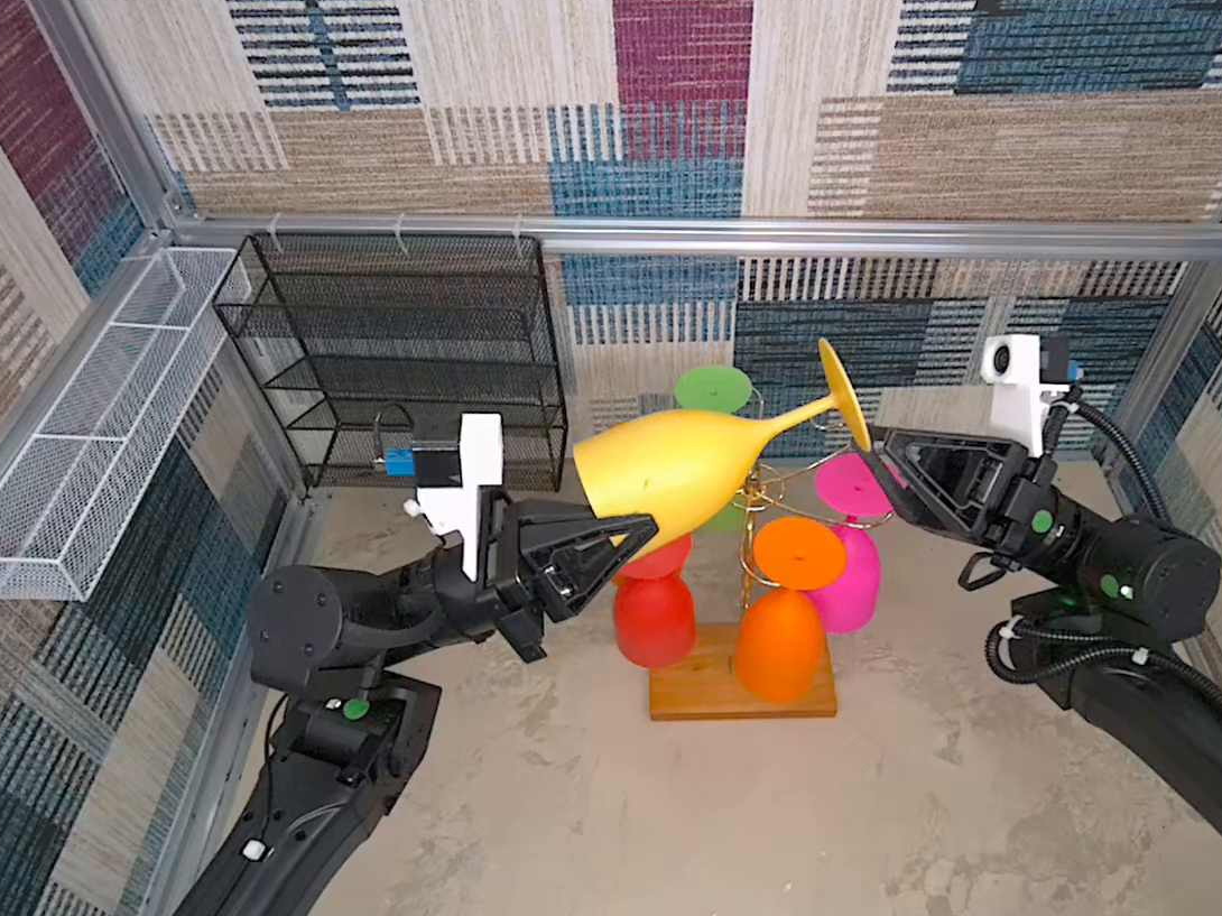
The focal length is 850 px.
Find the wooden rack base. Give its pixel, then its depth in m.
(705, 684), 0.993 m
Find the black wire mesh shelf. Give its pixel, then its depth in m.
(335, 339), 1.099 m
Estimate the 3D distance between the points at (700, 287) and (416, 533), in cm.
50.3
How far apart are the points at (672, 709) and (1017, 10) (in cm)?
79.0
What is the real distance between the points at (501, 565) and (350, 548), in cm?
74.3
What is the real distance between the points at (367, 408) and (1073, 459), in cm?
102.6
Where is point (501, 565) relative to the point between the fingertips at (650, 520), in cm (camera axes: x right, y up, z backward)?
-8.4, -2.6, 3.2
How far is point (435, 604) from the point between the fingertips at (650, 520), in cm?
13.8
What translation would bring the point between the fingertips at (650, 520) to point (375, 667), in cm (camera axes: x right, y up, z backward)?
-15.9, -8.6, 2.3
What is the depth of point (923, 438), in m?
0.531
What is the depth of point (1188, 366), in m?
1.093
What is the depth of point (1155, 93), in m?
0.880
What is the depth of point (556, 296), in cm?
106.8
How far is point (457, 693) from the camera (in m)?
1.011
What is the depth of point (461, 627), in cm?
51.6
